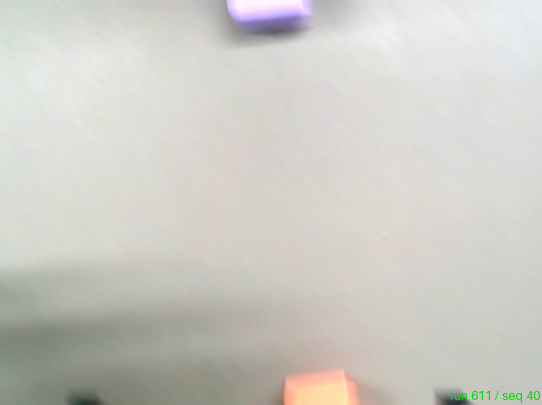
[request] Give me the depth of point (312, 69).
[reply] Roughly 21.1 in.
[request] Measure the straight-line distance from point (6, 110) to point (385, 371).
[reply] Roughly 18.0 in.
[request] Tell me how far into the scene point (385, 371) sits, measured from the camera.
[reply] Roughly 22.5 in.
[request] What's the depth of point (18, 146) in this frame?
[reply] Roughly 22.4 in.
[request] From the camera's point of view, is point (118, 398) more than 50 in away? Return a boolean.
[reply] False
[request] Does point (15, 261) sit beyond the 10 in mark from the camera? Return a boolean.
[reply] True
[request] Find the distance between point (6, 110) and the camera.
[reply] Roughly 22.3 in.
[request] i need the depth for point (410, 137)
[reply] Roughly 21.2 in.
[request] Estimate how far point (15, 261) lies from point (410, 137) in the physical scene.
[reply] Roughly 16.3 in.
